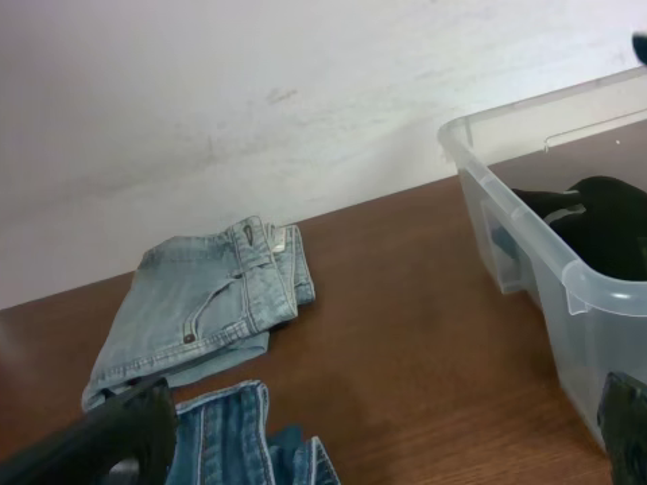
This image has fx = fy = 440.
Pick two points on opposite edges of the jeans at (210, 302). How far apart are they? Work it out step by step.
Real size ≈ 19.6 cm
Endpoints: (111, 329), (309, 277)
Apparent size = √((309 - 111)² + (329 - 277)²) = 205 px
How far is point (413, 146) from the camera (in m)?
0.610
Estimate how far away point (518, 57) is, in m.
0.575
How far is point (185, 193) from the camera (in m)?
0.597
